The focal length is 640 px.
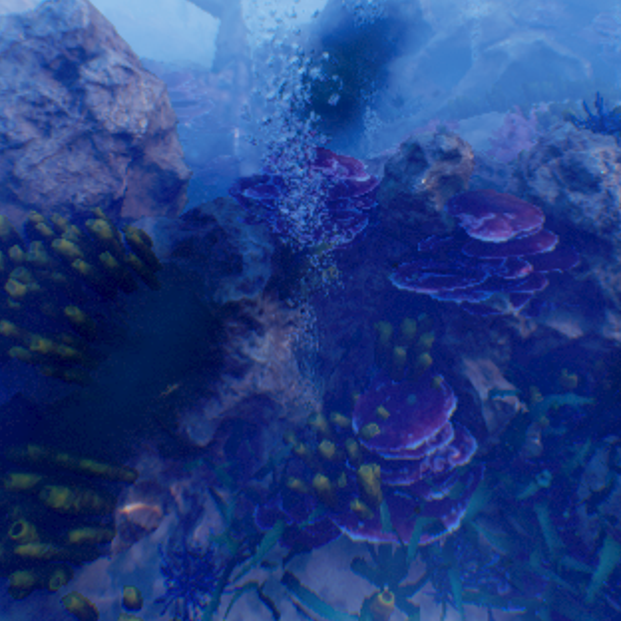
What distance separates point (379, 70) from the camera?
16.7m

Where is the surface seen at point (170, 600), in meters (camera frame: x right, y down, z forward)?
(-1.02, 2.10, 5.48)

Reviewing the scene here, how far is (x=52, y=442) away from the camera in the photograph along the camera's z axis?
623 centimetres

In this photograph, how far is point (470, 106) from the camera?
14781 mm

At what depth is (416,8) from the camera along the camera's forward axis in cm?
1693

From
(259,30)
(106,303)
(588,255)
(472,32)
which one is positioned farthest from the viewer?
(259,30)

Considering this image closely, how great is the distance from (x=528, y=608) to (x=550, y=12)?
15.8 meters

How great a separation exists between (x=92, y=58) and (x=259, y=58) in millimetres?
11267

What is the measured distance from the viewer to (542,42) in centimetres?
1449

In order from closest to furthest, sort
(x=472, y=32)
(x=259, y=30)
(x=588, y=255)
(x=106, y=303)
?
(x=106, y=303), (x=588, y=255), (x=472, y=32), (x=259, y=30)

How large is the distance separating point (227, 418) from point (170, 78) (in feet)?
32.3

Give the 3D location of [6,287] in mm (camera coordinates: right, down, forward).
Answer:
(-2385, -238, 5347)

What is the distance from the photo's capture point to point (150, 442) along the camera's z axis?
609cm

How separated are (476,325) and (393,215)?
1366mm

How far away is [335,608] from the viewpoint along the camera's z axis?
533cm

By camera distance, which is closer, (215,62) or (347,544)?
(347,544)

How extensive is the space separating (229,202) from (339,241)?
1251 mm

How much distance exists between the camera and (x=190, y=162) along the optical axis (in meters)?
14.1

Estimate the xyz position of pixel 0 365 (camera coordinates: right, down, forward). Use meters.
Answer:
(-2.64, 0.40, 5.97)

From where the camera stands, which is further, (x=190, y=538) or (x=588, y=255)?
(x=588, y=255)

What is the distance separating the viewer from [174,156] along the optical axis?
7737 mm

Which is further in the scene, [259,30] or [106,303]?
[259,30]

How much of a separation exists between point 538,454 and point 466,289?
1.78m
